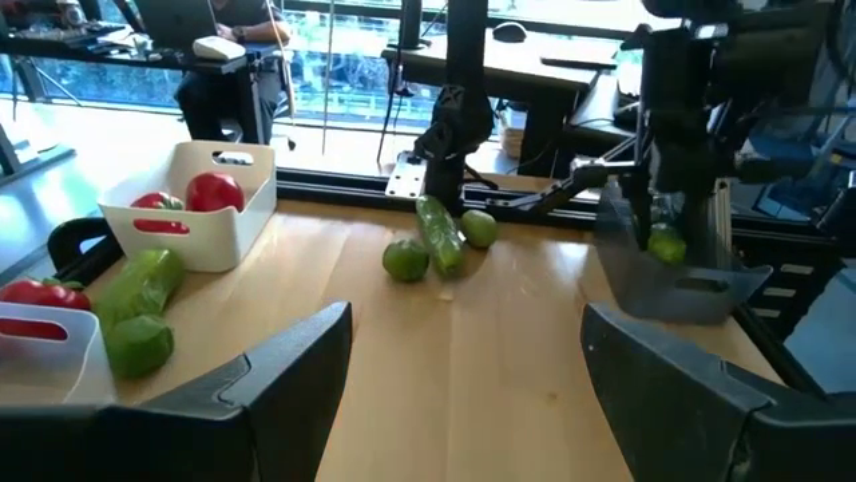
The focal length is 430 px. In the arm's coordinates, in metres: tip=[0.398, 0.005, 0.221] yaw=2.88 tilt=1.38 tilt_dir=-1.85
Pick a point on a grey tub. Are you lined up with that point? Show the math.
Grey tub: pixel (676, 275)
Where the gripper would land if lowered straight down: below the picture
Offset right in the picture ≈ 0.255 m
Offset up in the picture ≈ 0.281 m
Picture right, in the arm's axes = (cos(yaw), sin(yaw)) = (cos(2.88), sin(2.88)) = (-0.966, 0.259)
Picture up, in the arm's axes = (-sin(yaw), cos(yaw)) = (-0.259, -0.966)
Move = offset right · picture right + offset up · picture up = 0.255 · (-0.966, 0.259) + 0.281 · (-0.259, -0.966) = (-0.319, -0.205) m
New position = tip + move = (0.398, 0.005) + (-0.319, -0.205) = (0.079, -0.200) m
Length of the move = √((-0.319)² + (-0.205)²) = 0.379 m
Lined up (within 0.02 m)? 0.379 ≥ 0.02, so no
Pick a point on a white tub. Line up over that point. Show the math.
White tub: pixel (202, 214)
Where the gripper would land if lowered straight down: below the picture
Offset right in the picture ≈ -0.235 m
Offset up in the picture ≈ 0.311 m
Picture right, in the arm's axes = (cos(yaw), sin(yaw)) = (cos(2.88), sin(2.88)) = (-0.966, 0.259)
Picture up, in the arm's axes = (-sin(yaw), cos(yaw)) = (-0.259, -0.966)
Move = offset right · picture right + offset up · picture up = -0.235 · (-0.966, 0.259) + 0.311 · (-0.259, -0.966) = (0.146, -0.361) m
New position = tip + move = (0.398, 0.005) + (0.146, -0.361) = (0.544, -0.356) m
Length of the move = √(0.146² + (-0.361)²) = 0.389 m
Already lined up (within 0.02 m)? 0.389 ≥ 0.02, so no
